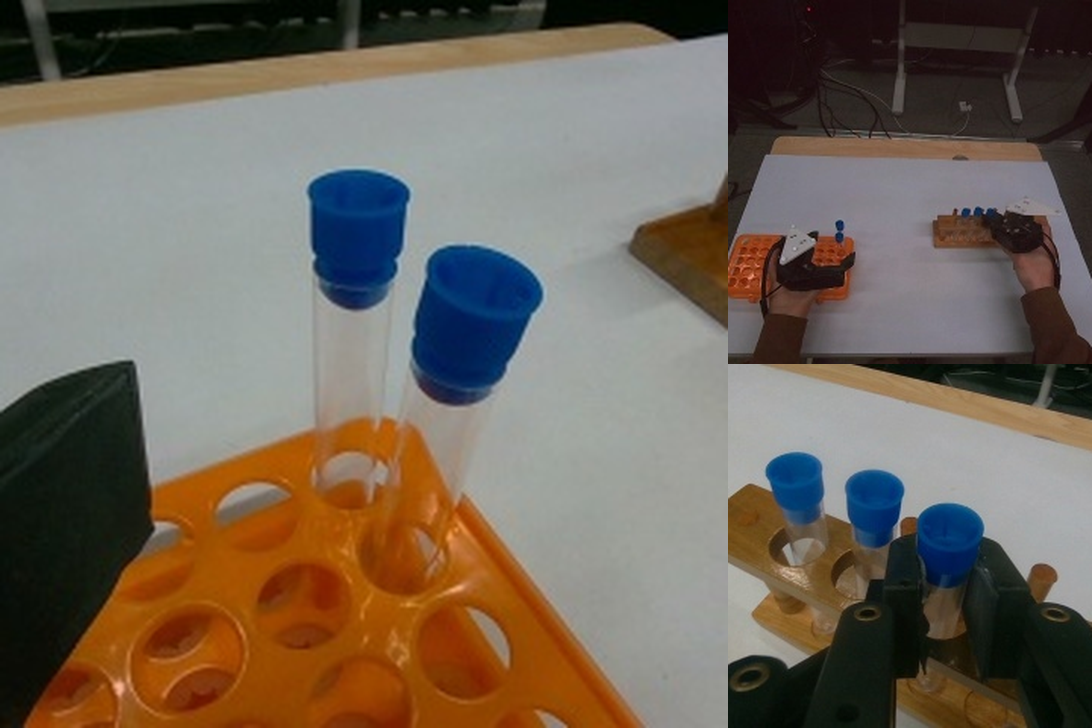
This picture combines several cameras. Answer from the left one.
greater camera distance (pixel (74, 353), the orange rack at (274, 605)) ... pixel (74, 353)
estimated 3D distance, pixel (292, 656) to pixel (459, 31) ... 252 cm
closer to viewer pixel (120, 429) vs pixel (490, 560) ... pixel (120, 429)
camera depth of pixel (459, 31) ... 229 cm
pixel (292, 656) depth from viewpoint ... 12 cm
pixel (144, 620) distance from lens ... 12 cm
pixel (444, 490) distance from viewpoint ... 12 cm
